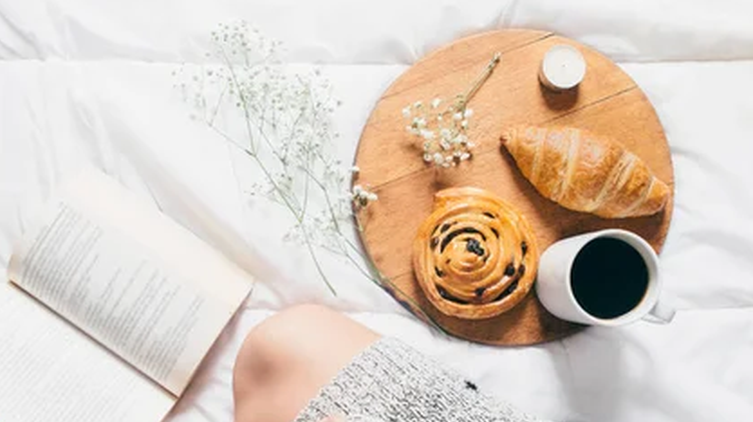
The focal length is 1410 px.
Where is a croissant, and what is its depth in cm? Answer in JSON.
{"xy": [585, 172], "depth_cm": 109.3}
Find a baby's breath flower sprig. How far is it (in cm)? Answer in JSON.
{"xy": [286, 141], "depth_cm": 117.2}
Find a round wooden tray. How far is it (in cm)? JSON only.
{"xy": [493, 163], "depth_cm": 113.0}
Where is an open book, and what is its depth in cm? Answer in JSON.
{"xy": [82, 338], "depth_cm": 115.5}
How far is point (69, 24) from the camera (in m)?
1.186
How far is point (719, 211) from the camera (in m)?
1.179
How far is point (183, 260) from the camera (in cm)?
114.5
